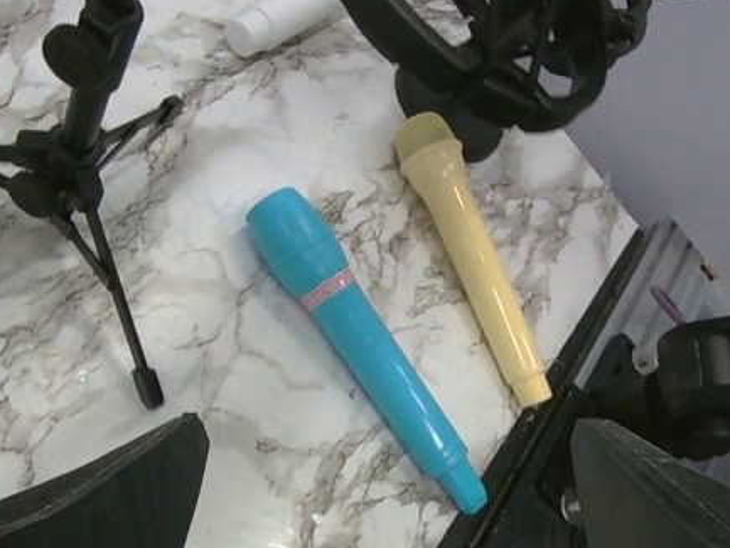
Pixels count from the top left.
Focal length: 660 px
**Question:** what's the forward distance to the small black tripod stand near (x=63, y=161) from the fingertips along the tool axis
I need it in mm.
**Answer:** Approximately 171 millimeters.

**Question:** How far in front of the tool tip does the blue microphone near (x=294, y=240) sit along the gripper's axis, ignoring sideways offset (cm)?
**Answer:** Looks like 22.0 centimeters.

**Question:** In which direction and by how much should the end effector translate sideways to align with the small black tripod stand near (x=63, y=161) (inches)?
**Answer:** Estimate: 6.0 inches to the left.

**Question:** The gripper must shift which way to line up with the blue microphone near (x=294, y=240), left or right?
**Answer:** It's left for the blue microphone near (x=294, y=240).

